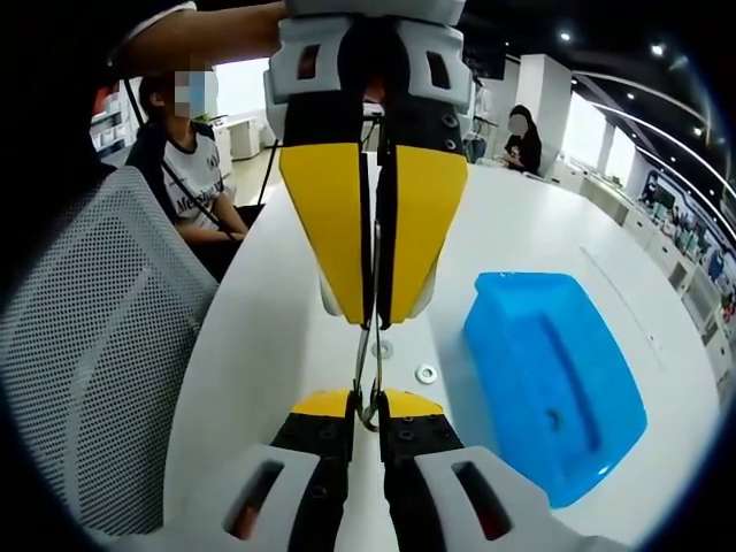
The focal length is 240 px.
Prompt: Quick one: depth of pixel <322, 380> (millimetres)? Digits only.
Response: 154

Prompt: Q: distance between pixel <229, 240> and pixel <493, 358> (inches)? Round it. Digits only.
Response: 28

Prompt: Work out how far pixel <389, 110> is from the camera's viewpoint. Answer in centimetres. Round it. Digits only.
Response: 6

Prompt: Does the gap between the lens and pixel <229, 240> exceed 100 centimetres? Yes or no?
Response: No.

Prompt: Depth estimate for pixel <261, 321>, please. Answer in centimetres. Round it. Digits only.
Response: 18

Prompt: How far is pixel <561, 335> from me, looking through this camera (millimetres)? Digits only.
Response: 177

